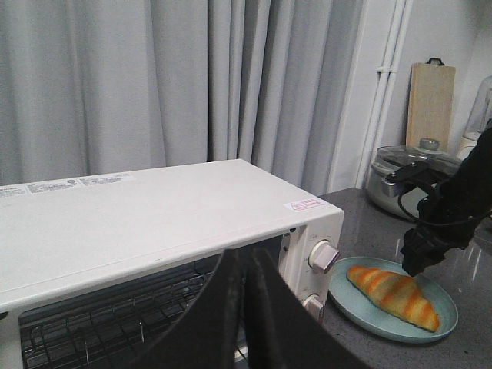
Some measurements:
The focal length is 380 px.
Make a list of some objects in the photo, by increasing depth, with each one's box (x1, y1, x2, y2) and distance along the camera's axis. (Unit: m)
white toaster oven: [0, 160, 343, 369]; 0.283 m
orange bread roll: [347, 265, 439, 332]; 0.580 m
light green plate: [329, 257, 458, 344]; 0.594 m
white curtain: [0, 0, 362, 194]; 0.601 m
wooden cutting board: [406, 63, 455, 151]; 1.217 m

